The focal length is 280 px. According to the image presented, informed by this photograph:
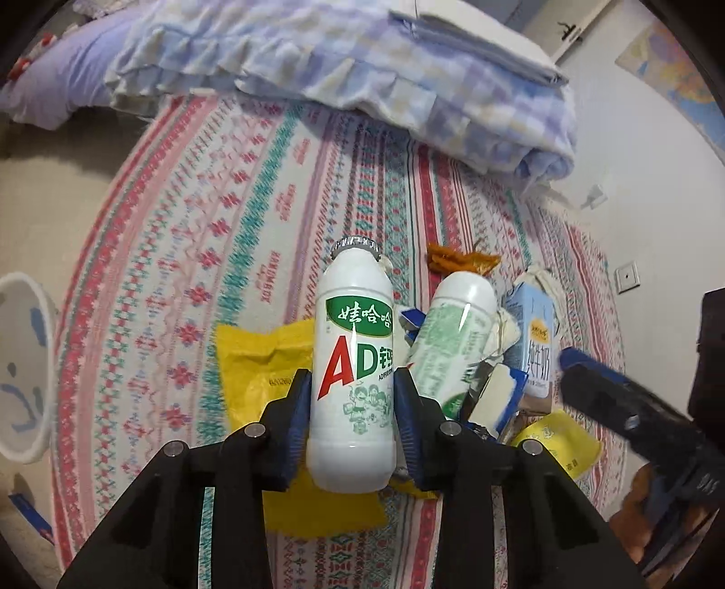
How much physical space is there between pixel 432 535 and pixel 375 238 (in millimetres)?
259

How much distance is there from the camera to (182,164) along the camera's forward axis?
0.651 ft

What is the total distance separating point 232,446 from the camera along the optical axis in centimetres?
6.7

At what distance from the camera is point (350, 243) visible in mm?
134

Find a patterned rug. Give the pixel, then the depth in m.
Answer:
[253, 235], 0.200 m

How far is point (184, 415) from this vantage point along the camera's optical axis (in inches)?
5.68

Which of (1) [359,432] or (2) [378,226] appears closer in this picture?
(1) [359,432]

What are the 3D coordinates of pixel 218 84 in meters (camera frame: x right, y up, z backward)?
(-0.162, 0.262, -0.221)

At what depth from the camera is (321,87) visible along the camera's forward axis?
217 mm

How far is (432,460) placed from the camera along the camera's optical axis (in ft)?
0.22

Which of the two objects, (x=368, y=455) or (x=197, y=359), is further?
(x=197, y=359)

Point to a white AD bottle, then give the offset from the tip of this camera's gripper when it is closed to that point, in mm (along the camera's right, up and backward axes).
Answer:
[353,362], offset (0, 13, 24)

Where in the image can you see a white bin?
(23, 367)

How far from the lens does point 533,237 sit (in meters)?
0.33

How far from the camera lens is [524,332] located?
0.21 meters

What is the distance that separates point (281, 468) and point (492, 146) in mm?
349

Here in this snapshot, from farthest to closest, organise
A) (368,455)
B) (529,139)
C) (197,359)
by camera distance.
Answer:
(529,139)
(197,359)
(368,455)

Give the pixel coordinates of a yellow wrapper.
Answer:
[258,371]

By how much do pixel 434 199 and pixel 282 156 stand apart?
0.17 meters

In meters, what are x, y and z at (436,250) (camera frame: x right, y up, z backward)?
(0.071, 0.049, -0.233)

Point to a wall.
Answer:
(656, 157)

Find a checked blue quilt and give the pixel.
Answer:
[362, 59]

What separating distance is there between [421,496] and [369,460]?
0.12m
